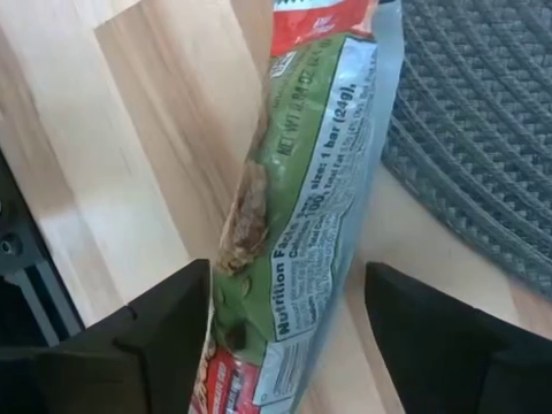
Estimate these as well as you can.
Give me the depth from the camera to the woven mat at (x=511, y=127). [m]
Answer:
Maybe 0.095 m.
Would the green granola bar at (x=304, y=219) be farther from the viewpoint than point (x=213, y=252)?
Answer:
no
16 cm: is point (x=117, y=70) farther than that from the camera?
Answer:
no
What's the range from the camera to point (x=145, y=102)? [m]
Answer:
I'd say 0.116 m.
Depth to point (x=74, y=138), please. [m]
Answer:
It's 0.125 m away.
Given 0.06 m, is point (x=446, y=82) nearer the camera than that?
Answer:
no
